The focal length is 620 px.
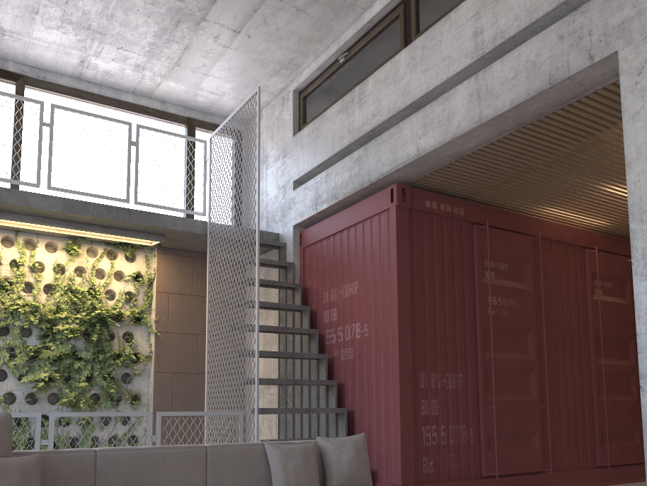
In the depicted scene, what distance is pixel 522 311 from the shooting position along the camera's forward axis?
22.1ft

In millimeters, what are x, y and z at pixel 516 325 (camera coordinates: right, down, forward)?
(2092, 886, 6634)

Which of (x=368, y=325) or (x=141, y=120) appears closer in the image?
(x=368, y=325)

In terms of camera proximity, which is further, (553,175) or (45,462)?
(553,175)

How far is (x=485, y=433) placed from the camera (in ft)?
19.9

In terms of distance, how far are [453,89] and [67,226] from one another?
429 centimetres

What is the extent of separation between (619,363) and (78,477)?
6.61 m

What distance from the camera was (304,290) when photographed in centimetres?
747

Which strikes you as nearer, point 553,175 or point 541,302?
point 553,175

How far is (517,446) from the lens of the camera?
20.6 ft

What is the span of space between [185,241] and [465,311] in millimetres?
3515

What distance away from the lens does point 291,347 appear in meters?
7.34

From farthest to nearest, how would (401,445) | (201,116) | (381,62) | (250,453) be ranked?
1. (201,116)
2. (381,62)
3. (401,445)
4. (250,453)

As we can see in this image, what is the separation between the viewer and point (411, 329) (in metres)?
5.91

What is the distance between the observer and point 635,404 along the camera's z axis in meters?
7.47

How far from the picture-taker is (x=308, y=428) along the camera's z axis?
671 centimetres

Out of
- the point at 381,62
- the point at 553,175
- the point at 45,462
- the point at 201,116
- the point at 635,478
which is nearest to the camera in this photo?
the point at 45,462

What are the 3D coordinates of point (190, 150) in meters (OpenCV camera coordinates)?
(-1.79, -1.22, 8.73)

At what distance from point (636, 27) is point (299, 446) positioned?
11.0 ft

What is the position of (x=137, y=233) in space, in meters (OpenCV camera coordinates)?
(-2.14, -0.10, 7.31)

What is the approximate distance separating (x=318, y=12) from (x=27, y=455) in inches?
212

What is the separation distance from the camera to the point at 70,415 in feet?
16.6

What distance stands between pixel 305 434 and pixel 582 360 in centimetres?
339
